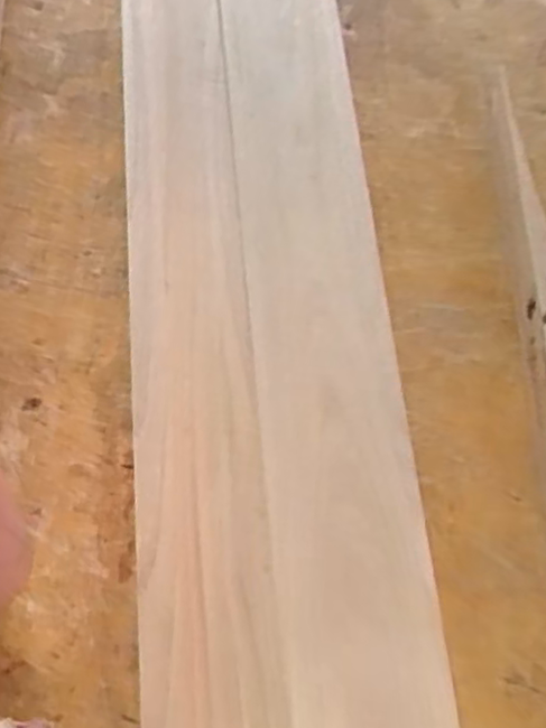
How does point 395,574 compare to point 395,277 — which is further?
point 395,277

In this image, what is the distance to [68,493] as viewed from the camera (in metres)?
0.511

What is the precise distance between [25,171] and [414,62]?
14.23 inches

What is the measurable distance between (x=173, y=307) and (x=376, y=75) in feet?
1.028

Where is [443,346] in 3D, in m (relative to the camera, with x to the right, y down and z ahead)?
(0.129, -0.013, 0.588)

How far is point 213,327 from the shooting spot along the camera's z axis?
1.702 feet

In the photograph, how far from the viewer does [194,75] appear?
602mm

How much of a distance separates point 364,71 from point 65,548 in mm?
482

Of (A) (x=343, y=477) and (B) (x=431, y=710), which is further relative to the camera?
(A) (x=343, y=477)

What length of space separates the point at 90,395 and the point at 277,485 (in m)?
0.156

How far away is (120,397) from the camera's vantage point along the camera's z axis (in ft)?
1.772

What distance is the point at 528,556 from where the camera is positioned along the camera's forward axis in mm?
540

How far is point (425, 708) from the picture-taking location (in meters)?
0.419

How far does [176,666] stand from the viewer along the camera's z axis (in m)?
0.441

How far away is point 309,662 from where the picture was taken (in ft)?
1.446

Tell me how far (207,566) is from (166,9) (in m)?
0.464

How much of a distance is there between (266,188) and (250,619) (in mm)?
306

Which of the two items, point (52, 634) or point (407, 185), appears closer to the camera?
point (52, 634)

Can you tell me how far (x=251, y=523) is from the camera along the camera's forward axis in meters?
0.474

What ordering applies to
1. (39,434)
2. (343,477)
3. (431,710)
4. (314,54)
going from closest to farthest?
1. (431,710)
2. (343,477)
3. (39,434)
4. (314,54)

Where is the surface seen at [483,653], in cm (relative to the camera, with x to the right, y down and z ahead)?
(13.8, 19.1, 51.1)

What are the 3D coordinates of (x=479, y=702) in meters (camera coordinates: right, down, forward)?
(0.132, 0.219, 0.500)

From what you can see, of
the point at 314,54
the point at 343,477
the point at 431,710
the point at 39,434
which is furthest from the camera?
the point at 314,54
